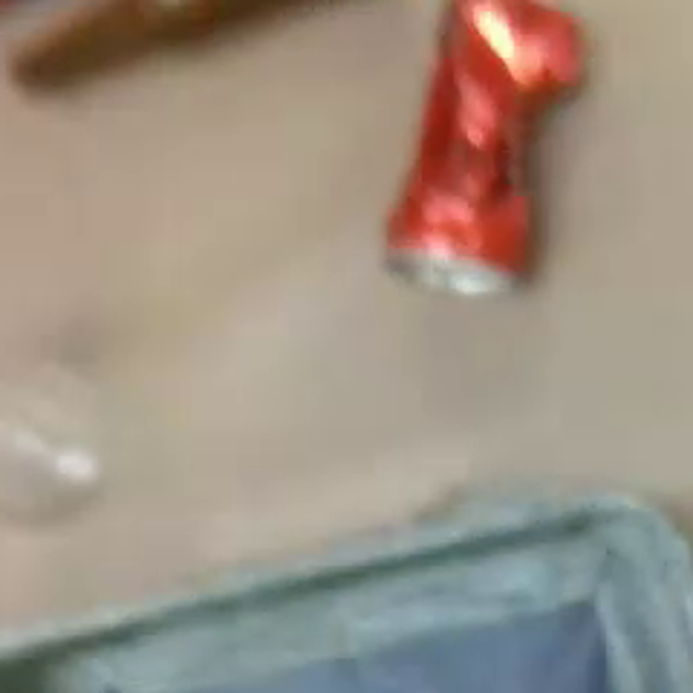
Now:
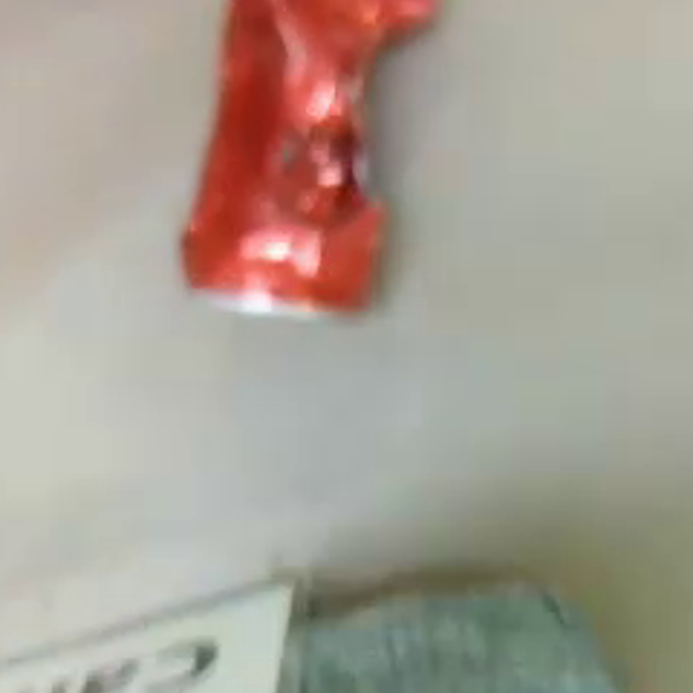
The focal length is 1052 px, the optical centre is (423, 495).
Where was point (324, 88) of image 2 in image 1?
[487, 116]
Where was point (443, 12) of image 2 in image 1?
[591, 82]
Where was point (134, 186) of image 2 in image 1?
[362, 205]
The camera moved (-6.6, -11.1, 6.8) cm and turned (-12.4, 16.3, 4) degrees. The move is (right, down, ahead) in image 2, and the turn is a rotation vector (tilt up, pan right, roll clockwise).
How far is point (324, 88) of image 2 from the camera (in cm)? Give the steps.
In image 1: (487, 116)
Lens distortion: too large to triangulate
Estimated depth ≈ 26.4 cm
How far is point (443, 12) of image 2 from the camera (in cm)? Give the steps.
In image 1: (591, 82)
Lens distortion: too large to triangulate
Estimated depth ≈ 30.3 cm
